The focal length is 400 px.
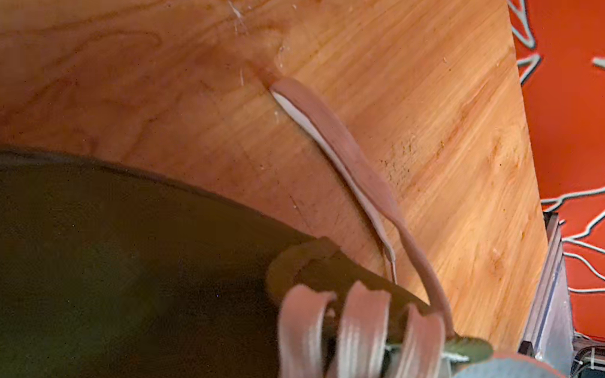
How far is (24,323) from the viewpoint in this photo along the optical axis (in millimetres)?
117

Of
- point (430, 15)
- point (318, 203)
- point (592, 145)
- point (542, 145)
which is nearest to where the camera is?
point (318, 203)

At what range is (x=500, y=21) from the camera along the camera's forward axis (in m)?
0.37

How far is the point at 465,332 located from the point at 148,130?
0.880 feet

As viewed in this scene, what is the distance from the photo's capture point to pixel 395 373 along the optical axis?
3.36 inches

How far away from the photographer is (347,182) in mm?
212

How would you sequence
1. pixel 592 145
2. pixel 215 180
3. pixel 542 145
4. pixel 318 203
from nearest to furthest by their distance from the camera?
pixel 215 180 → pixel 318 203 → pixel 592 145 → pixel 542 145

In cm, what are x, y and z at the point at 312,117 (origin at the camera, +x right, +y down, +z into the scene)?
(0.7, -3.0, 19.6)

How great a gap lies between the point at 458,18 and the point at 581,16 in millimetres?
219

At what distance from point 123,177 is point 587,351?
789 millimetres

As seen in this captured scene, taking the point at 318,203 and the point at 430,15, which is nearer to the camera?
the point at 318,203

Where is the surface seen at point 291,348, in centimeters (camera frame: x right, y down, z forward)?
(-0.2, 3.6, 9.7)

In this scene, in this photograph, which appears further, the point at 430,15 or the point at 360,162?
the point at 430,15

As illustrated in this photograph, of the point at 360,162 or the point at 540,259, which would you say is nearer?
the point at 360,162

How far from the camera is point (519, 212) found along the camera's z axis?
0.41 metres

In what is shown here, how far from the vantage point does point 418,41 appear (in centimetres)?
26.5

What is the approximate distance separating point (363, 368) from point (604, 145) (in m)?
0.53

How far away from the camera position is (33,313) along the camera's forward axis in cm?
11.8

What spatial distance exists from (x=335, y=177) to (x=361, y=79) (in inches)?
2.15

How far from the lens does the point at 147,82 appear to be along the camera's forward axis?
5.93 inches

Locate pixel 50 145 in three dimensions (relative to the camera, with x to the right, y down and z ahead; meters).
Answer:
(-0.064, -0.009, 0.132)

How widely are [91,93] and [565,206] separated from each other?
592 mm

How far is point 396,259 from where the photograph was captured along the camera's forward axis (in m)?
0.24
